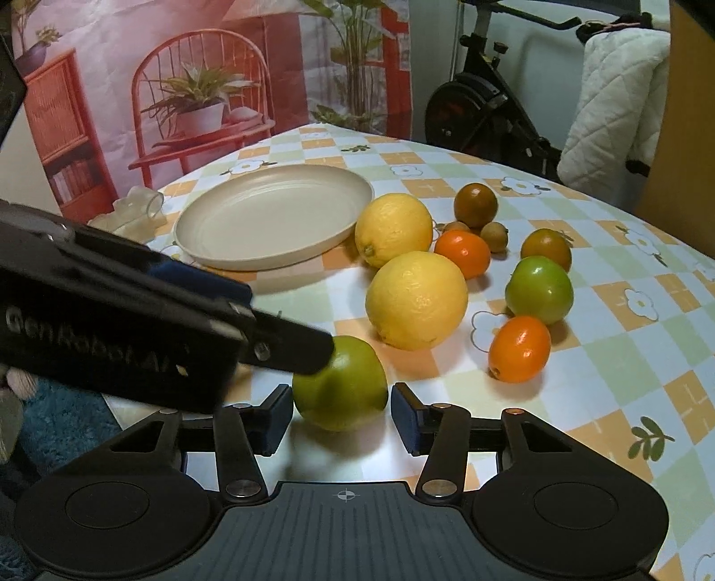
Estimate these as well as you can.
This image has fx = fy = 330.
Mirror the photo across its vertical centre line. From the small orange at pixel [519, 350], which way is the green fruit at pixel [343, 396] now, left or right?
right
If the image's left-right axis were kept as is, which side of the green fruit at pixel [343, 396] would the small orange at pixel [519, 350] be on: right or left?
right
To drag a selection box from the center of the big lemon at pixel [415, 301] to the center of the green fruit at pixel [343, 396] in top-origin pixel coordinates, would the y displacement be negative or positive?
positive
